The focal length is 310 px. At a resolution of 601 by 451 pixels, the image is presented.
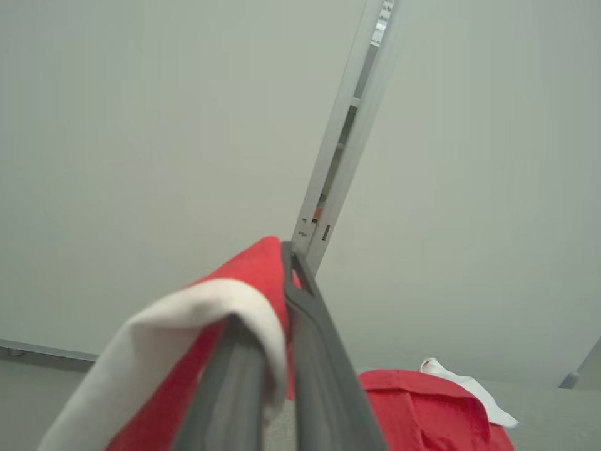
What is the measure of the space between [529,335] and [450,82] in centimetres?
76.8

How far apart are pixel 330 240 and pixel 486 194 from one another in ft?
1.23

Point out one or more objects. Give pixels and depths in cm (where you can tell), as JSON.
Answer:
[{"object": "red garment", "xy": [256, 260]}, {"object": "seat", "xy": [588, 419], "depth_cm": 52.6}]

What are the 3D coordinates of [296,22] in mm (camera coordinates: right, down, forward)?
(-9, -359, 565)

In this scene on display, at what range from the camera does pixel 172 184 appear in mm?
607

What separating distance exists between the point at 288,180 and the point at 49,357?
0.77 meters

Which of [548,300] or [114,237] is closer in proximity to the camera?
[114,237]

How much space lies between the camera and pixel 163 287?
25.97 inches

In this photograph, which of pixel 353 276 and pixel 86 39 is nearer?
pixel 86 39

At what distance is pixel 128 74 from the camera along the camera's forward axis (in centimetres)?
53.3

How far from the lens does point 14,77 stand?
1.620ft

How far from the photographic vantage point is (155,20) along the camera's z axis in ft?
1.70

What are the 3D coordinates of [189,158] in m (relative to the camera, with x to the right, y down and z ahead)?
(-0.222, -0.133, 0.600)

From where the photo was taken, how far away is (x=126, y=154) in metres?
0.57

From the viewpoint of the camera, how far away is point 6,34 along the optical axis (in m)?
0.47

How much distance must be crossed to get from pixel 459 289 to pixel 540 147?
1.220 feet

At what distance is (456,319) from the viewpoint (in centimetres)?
85.3

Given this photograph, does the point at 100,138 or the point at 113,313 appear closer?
the point at 100,138
